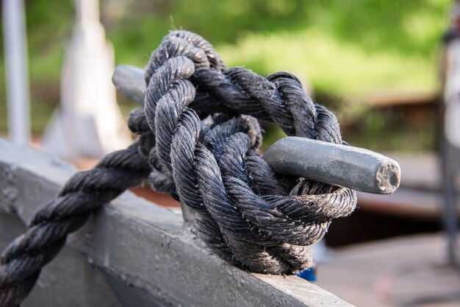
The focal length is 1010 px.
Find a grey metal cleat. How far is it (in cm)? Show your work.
Position in the image: (303, 151)
Endpoints: (112, 78), (396, 186)
Apparent size = √((396 - 112)² + (186 - 78)²) = 304 px
Physical size ≈ 25.0 cm
Distance from the camera = focal length · physical size / apparent size = 1010 · 25.0 / 304 = 83.1 cm
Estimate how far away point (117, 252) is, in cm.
109.2
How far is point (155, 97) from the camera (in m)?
0.95
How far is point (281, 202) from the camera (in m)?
0.85
